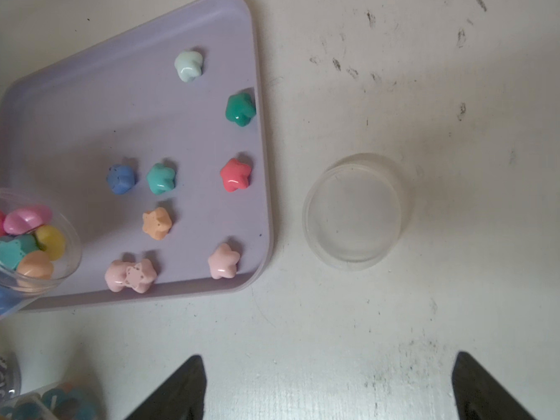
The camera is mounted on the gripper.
Check whether the tray located at x=88, y=118 sits less than 25 cm away from the jaw tips. Answer yes or no.
no
